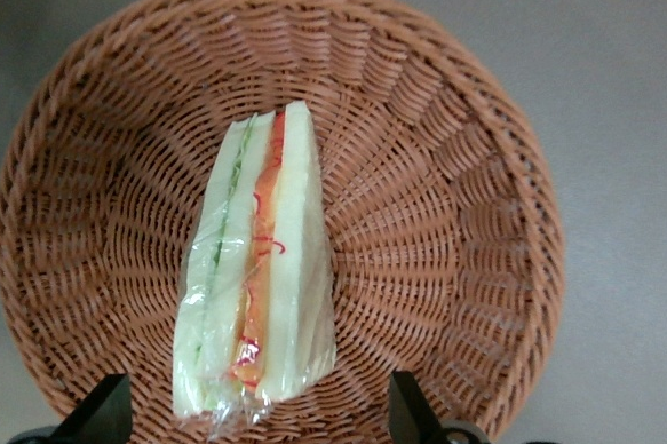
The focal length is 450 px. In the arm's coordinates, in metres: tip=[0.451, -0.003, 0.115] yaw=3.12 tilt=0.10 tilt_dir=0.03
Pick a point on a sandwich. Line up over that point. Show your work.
Sandwich: at (255, 264)
Spot straight below the gripper: (284, 374)
Error right in the image ≈ -0.014 m
Error up in the image ≈ 0.037 m
Image right, in the arm's axes = (cos(yaw), sin(yaw)) = (cos(3.12), sin(3.12)) = (-1.000, 0.022)
Image up, in the arm's axes = (-sin(yaw), cos(yaw)) = (-0.022, -1.000)
Move = error right × image right + error up × image up = -0.014 × (-1.000, 0.022) + 0.037 × (-0.022, -1.000) = (0.013, -0.037) m
Goal = tip + move = (0.451, -0.003) + (0.013, -0.037) = (0.464, -0.040) m
Distance to move = √(0.013² + (-0.037)²) = 0.039 m
Lined up before moving (within 0.02 m)? 0.039 ≥ 0.02, so no
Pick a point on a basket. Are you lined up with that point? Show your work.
Basket: at (441, 239)
Spot straight below the gripper: (284, 374)
Error right in the image ≈ 0.074 m
Error up in the image ≈ 0.032 m
Image right, in the arm's axes = (cos(yaw), sin(yaw)) = (cos(3.12), sin(3.12)) = (-1.000, 0.022)
Image up, in the arm's axes = (-sin(yaw), cos(yaw)) = (-0.022, -1.000)
Move = error right × image right + error up × image up = 0.074 × (-1.000, 0.022) + 0.032 × (-0.022, -1.000) = (-0.075, -0.030) m
Goal = tip + move = (0.451, -0.003) + (-0.075, -0.030) = (0.376, -0.033) m
Distance to move = √((-0.075)² + (-0.030)²) = 0.081 m
Lined up (within 0.02 m)? 0.081 ≥ 0.02, so no
